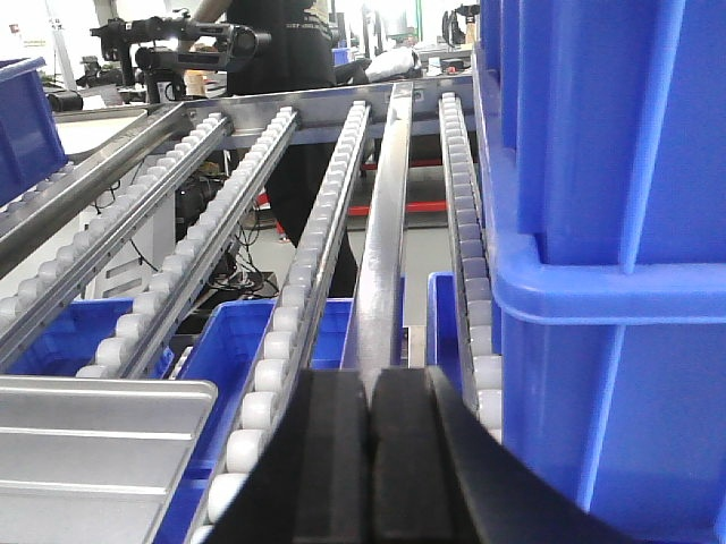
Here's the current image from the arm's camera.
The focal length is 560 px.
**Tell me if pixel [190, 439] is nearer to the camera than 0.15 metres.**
No.

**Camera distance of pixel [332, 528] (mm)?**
68

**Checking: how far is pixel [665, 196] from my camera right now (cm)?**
20.7

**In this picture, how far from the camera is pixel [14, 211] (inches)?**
29.9

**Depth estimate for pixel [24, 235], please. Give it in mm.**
689

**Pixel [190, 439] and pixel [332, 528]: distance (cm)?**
31.6

